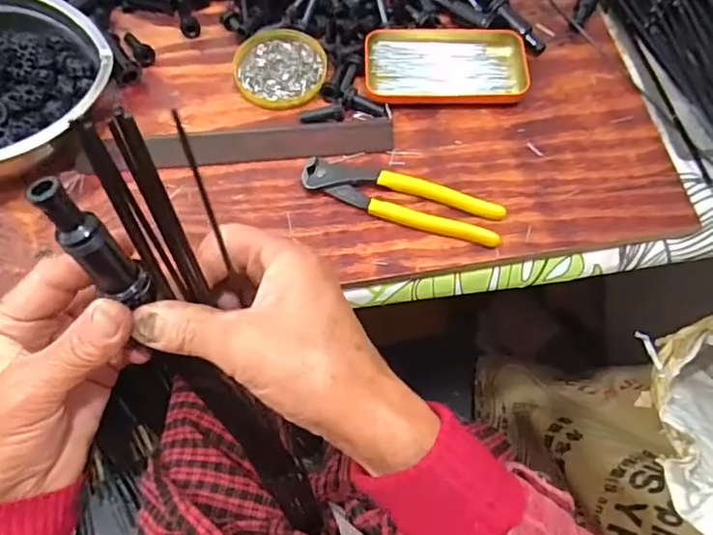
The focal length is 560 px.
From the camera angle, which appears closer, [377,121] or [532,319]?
[377,121]

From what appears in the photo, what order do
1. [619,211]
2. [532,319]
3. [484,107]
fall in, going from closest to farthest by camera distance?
[619,211]
[484,107]
[532,319]

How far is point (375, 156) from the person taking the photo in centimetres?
48.5

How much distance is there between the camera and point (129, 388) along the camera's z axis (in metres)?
1.134

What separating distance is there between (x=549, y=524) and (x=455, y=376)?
0.953 meters

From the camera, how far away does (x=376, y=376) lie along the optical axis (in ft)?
0.822

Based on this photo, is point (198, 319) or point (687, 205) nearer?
point (198, 319)

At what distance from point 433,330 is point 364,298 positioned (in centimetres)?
78.7

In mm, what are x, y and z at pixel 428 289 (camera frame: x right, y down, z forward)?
(60, 18, 467)

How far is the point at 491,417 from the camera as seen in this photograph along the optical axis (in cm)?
105.5

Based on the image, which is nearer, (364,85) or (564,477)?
(364,85)

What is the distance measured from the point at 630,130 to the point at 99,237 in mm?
459

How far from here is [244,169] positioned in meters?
0.483

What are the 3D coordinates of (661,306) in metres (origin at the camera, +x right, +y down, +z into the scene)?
(0.534, 0.069, 0.983)

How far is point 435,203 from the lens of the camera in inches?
18.29

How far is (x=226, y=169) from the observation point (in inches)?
18.99

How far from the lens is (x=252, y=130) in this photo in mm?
489

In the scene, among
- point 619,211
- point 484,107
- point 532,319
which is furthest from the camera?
point 532,319

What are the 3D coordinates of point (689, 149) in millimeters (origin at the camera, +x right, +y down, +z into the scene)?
(300, -107, 505)

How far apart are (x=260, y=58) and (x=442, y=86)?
173mm

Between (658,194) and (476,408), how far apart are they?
72.4 centimetres

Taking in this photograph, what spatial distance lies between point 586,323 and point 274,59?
2.718 feet

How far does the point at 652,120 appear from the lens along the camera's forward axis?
512 mm
